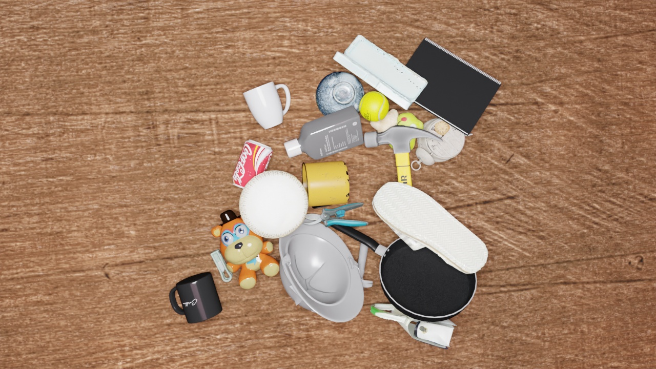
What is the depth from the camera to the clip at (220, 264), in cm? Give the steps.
Edge pixels: (214, 250), (229, 282)
Physical size across the line of sight ≈ 7.8 cm
Apparent size = √((229 - 214)² + (282 - 250)²) = 35 px
Focal length ≈ 470 px
Distance from the camera = focal length × physical size / apparent size = 470 × 7.8 / 35 = 104.7 cm
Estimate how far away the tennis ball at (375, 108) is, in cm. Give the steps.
Edge pixels: (358, 106), (389, 106)
Physical size across the line of sight ≈ 6.7 cm
Apparent size = 389 - 358 = 31 px
Distance from the camera = focal length × physical size / apparent size = 470 × 6.7 / 31 = 101.6 cm
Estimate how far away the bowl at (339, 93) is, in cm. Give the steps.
Edge pixels: (315, 93), (364, 93)
Physical size across the line of sight ≈ 10.9 cm
Apparent size = 364 - 315 = 49 px
Distance from the camera = focal length × physical size / apparent size = 470 × 10.9 / 49 = 104.6 cm
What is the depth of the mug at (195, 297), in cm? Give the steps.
Edge pixels: (171, 306), (217, 292)
Physical size across the line of sight ≈ 10.5 cm
Apparent size = √((217 - 171)² + (306 - 292)²) = 48 px
Distance from the camera = focal length × physical size / apparent size = 470 × 10.5 / 48 = 102.8 cm
